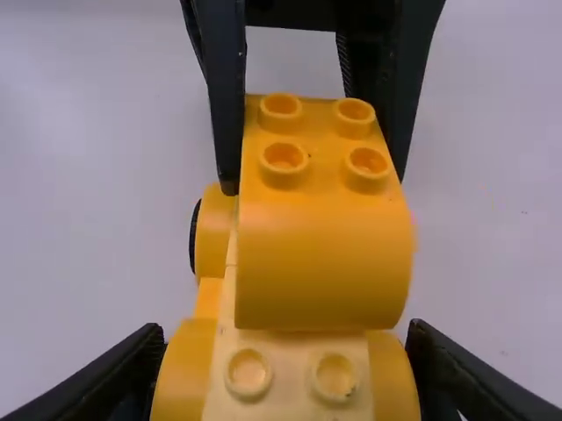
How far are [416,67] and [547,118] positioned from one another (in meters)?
0.17

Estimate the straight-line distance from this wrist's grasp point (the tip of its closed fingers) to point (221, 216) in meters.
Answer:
0.04

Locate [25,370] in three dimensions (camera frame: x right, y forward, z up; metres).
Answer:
(-0.077, 0.102, -0.047)

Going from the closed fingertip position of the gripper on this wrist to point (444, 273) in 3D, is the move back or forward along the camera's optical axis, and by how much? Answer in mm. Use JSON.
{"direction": "forward", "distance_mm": 34}

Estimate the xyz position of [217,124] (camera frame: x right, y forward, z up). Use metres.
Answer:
(-0.014, 0.074, 0.019)

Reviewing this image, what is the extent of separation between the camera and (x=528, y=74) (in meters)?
0.22

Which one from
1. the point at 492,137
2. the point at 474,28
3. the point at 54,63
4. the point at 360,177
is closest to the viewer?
the point at 360,177

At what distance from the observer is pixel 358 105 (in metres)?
0.08

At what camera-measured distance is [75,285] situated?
11.9 centimetres

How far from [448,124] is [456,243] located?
0.08 metres

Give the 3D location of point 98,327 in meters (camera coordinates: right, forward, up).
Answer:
(-0.059, 0.111, -0.037)

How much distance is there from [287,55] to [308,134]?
171 millimetres

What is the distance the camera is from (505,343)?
0.11m

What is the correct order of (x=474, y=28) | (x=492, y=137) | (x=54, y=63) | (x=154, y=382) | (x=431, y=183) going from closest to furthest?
(x=154, y=382), (x=431, y=183), (x=492, y=137), (x=54, y=63), (x=474, y=28)

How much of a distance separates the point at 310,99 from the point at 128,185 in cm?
9.8

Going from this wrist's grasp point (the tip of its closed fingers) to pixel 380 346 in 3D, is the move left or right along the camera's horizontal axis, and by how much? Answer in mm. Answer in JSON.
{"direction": "right", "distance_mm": 21}

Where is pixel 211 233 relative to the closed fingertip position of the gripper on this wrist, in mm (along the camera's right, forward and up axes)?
(-20, 0, 30)

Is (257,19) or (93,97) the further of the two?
(93,97)

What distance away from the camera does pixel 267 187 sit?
64mm

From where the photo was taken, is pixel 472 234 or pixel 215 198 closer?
pixel 215 198

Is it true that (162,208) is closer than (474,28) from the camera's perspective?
Yes

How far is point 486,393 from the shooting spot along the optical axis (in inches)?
2.31

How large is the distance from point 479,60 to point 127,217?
0.789 ft

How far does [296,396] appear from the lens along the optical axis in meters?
0.06

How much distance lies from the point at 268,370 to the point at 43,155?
15.6 centimetres

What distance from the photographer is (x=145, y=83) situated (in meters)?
0.20

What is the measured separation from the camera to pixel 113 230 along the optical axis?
0.13 meters
